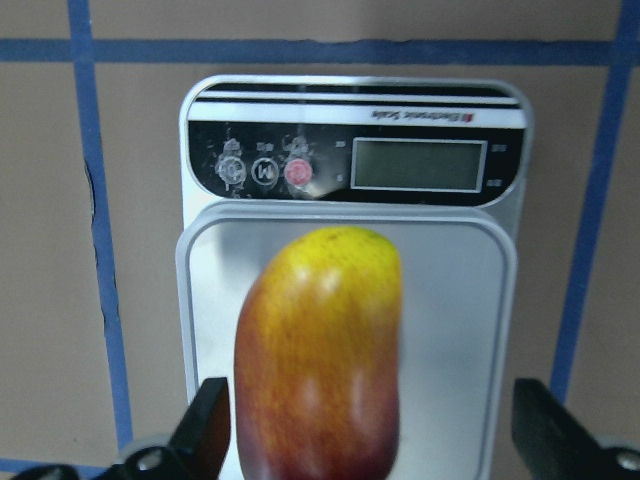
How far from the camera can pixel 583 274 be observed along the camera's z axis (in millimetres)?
235

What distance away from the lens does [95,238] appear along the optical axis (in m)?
0.244

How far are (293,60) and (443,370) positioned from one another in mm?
161

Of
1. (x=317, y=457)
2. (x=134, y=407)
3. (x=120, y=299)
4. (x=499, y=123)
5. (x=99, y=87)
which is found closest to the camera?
(x=317, y=457)

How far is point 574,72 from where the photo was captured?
0.686 ft

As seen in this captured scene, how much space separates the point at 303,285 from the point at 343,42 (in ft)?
0.388

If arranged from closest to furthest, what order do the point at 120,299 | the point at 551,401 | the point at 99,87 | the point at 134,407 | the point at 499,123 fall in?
1. the point at 551,401
2. the point at 499,123
3. the point at 99,87
4. the point at 120,299
5. the point at 134,407

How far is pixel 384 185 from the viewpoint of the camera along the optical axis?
0.207 meters

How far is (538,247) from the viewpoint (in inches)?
9.13

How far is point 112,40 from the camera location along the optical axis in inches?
8.48

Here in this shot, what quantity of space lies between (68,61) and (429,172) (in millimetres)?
176

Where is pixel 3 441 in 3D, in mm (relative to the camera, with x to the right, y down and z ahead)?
(-201, 126, 287)

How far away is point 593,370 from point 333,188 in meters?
0.172

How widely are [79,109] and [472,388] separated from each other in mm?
231

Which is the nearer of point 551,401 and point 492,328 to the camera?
point 551,401

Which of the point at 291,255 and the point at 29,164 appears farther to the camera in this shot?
the point at 29,164

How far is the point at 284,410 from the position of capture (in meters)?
0.161

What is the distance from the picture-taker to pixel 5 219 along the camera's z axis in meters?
0.244

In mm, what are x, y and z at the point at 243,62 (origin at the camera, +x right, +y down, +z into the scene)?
(-39, -81, 216)

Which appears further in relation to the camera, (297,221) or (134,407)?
(134,407)

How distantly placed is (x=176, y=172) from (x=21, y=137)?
0.258 ft

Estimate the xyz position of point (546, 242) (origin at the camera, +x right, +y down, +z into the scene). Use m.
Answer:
(0.108, 0.002, 0.231)

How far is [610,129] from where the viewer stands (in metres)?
0.215
